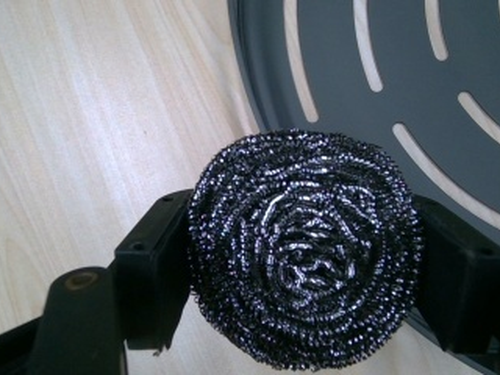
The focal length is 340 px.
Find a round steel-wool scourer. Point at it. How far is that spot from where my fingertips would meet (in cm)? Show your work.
Where the fingertips would meet: at (287, 207), depth ≈ 11.2 cm
Round steel-wool scourer: at (305, 232), depth ≈ 6.2 cm
Forward = object depth − fingertip depth = 6.2 − 11.2 = -5.0 cm
Right of the fingertips ≈ -0.1 cm
Down from the fingertips ≈ 0.2 cm
Total distance = √(forward² + right² + down²) = √((-5.0)² + (-0.1)² + 0.2²) = 5.0 cm
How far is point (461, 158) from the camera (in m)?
0.188
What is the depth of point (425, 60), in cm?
19.1
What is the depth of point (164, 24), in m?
0.202
